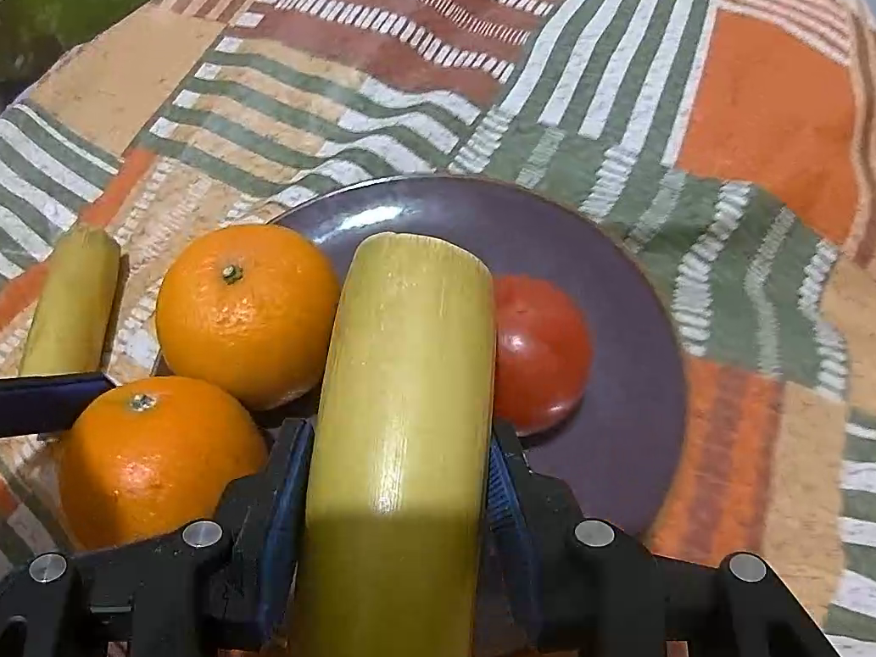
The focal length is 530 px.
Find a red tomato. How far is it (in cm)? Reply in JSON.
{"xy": [541, 325], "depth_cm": 14.5}
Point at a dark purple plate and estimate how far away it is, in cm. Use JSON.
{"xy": [616, 448], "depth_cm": 15.1}
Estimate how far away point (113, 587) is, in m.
0.065
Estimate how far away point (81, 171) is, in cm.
29.0
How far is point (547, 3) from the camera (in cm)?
30.2
